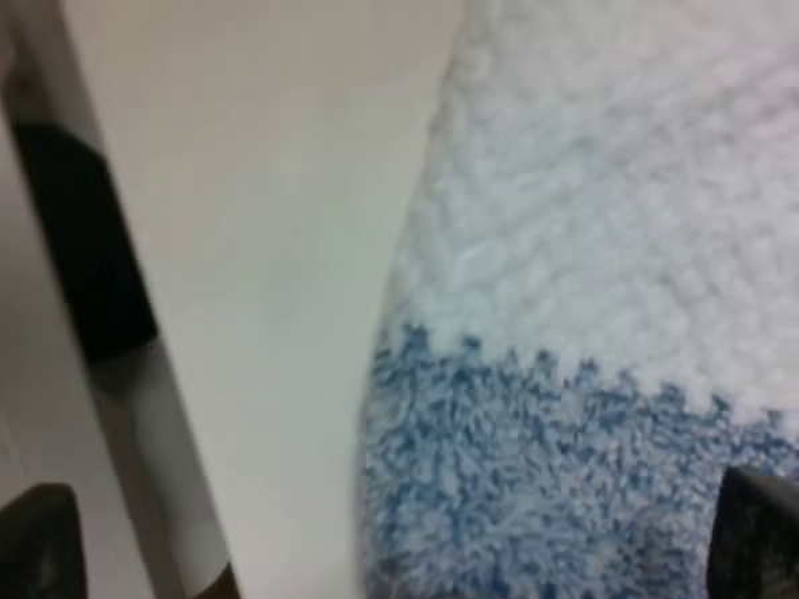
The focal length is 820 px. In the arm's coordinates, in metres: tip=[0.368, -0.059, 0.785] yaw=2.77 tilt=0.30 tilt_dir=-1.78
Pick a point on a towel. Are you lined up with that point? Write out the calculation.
Towel: pixel (587, 352)
Spot straight below the gripper: (386, 481)
Error right in the image ≈ 0.036 m
Error up in the image ≈ 0.023 m
Image right, in the arm's axes = (cos(yaw), sin(yaw)) = (cos(2.77), sin(2.77)) = (-0.932, 0.363)
Image up, in the arm's axes = (-sin(yaw), cos(yaw)) = (-0.363, -0.932)
Move = error right * image right + error up * image up = 0.036 * (-0.932, 0.363) + 0.023 * (-0.363, -0.932) = (-0.042, -0.008) m
Target = tip + move = (0.368, -0.059) + (-0.042, -0.008) = (0.326, -0.067) m
Distance to move = sqrt((-0.042)^2 + (-0.008)^2) = 0.043 m
Lined up (within 0.02 m)? 0.043 >= 0.02, so no
